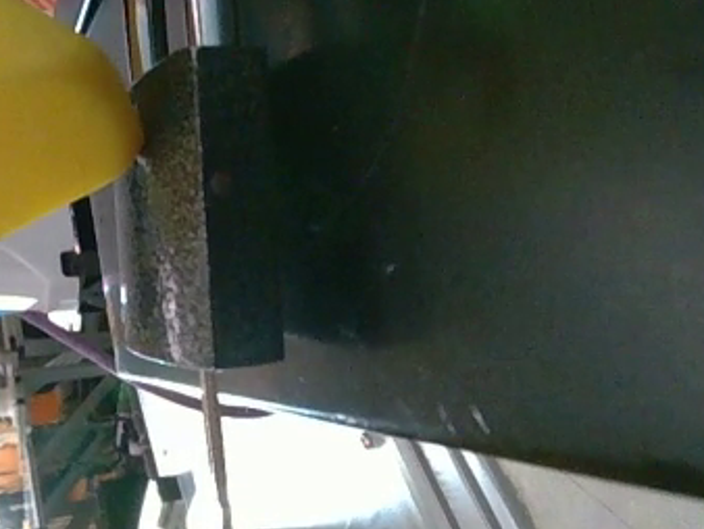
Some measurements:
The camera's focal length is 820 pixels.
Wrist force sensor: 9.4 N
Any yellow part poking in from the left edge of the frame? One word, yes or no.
Yes
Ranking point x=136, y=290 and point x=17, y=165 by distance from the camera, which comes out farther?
point x=136, y=290
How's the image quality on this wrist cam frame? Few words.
Grainy, dark, with blown-out highlights
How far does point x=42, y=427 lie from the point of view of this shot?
roughly 351.4 cm
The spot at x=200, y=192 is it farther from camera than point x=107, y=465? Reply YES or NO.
NO
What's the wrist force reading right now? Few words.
9.4 N
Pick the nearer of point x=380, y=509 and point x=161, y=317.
point x=161, y=317
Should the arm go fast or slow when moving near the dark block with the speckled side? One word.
Slow
